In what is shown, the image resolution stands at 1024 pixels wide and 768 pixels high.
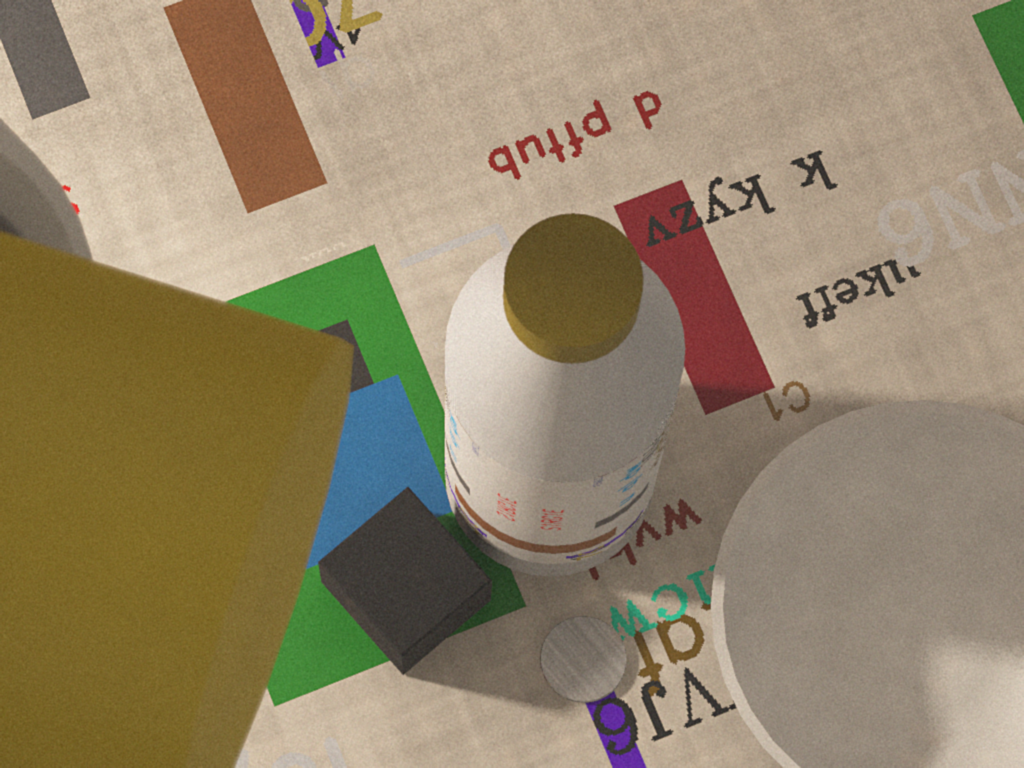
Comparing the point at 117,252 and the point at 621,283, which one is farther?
the point at 117,252

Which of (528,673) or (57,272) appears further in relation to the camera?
(528,673)

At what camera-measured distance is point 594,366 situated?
732mm

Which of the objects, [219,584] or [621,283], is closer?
[219,584]

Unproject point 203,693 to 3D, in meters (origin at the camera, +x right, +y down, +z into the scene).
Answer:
(-0.037, 0.037, 0.398)

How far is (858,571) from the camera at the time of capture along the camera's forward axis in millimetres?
869

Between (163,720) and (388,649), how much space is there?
45.3 centimetres

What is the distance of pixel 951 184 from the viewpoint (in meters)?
0.903

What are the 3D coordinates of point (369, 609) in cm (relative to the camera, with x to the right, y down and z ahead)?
(-3.6, 5.7, 84.2)

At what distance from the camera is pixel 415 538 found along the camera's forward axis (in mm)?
848

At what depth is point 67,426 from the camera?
400mm

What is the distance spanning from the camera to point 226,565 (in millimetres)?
396

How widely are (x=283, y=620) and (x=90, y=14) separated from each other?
48.1cm

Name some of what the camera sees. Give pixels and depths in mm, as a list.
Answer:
- bottle (559,396): 739 mm

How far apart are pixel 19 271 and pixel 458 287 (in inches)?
18.82

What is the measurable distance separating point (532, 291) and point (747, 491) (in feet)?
0.491

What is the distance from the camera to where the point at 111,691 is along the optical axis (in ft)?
1.307

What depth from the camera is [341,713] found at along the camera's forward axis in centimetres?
86.1
